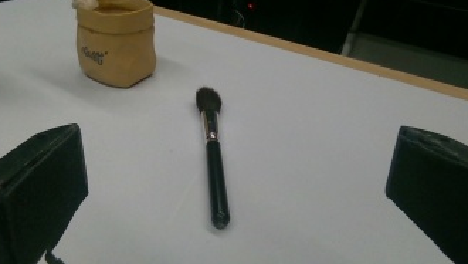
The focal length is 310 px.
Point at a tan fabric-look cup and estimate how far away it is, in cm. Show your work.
Pixel: (117, 26)
Opposite edges: (77, 40), (152, 40)
Apparent span = 152 − 77 = 75 px
True span ≈ 7.5 cm
Distance from the camera = focal length × true span / apparent span = 310 × 7.5 / 75 = 31.0 cm
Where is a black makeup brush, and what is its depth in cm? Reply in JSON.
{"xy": [207, 97], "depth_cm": 28.7}
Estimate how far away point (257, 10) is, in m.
1.871
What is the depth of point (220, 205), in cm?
19.2
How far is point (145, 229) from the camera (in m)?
0.187
